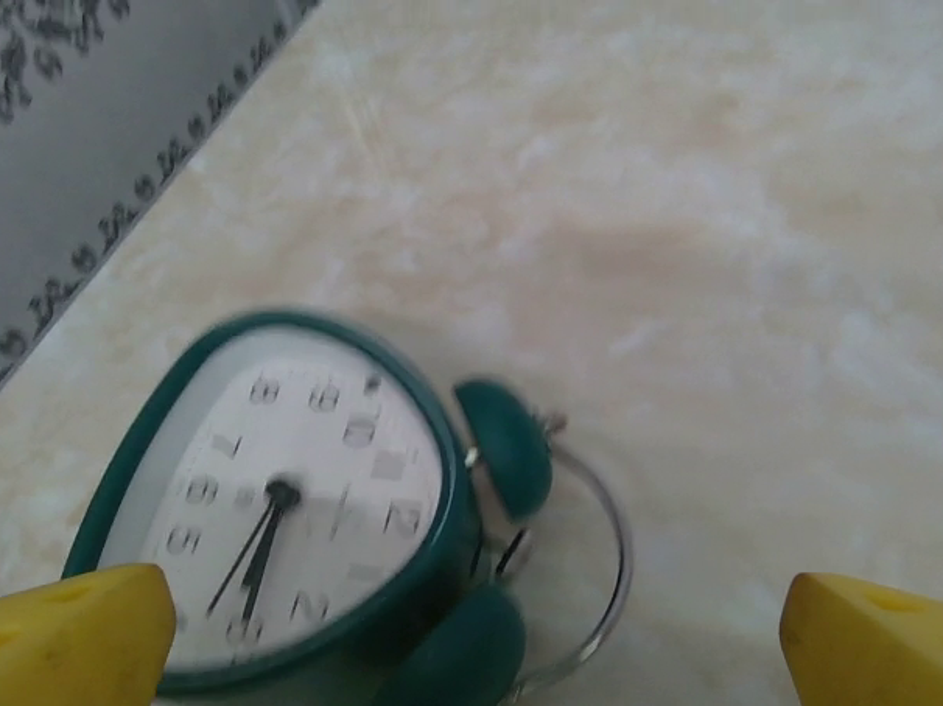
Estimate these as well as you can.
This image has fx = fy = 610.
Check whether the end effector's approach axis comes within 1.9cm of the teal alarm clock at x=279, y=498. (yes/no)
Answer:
No.
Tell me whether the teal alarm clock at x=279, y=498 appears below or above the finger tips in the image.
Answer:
Above.
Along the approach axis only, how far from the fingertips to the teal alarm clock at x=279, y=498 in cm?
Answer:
3.3cm.
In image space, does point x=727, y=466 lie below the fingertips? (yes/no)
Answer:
No.
